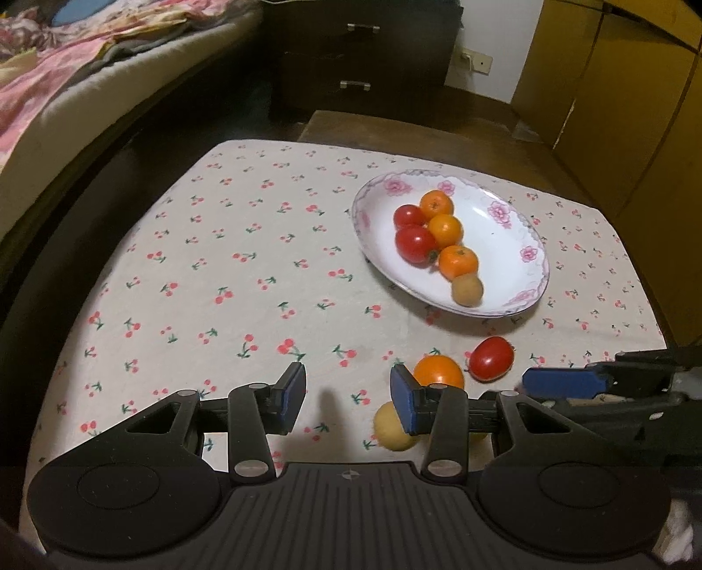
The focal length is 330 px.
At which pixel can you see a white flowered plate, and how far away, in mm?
(504,245), 305 mm

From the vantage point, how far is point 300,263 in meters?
0.271

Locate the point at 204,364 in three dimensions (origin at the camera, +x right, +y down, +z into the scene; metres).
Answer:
(-0.099, 0.047, 0.205)

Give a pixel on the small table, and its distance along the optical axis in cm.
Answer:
(197, 272), 25.0 cm

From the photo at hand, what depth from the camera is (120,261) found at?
0.245 m

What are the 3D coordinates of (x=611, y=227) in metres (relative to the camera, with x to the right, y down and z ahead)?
(0.404, -0.106, 0.380)

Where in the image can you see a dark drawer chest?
(364, 57)

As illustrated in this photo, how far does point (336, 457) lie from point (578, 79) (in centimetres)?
127.3

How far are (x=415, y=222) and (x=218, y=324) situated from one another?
0.186 metres

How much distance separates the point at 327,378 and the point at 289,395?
106 mm

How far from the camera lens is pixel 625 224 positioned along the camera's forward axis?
2.116 ft

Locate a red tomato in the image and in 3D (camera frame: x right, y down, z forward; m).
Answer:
(490, 357), at (0.099, 0.043, 0.213)

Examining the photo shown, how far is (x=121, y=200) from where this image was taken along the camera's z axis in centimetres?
29.2

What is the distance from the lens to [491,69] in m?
1.093

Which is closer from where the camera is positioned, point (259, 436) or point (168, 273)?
point (259, 436)

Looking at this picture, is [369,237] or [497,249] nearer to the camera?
[369,237]

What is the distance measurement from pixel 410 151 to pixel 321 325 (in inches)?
12.88

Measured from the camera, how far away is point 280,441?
0.605 ft

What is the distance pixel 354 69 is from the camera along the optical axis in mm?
835

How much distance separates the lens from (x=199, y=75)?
0.432 m

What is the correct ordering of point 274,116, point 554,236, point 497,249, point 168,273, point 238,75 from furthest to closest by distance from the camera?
1. point 274,116
2. point 238,75
3. point 554,236
4. point 497,249
5. point 168,273
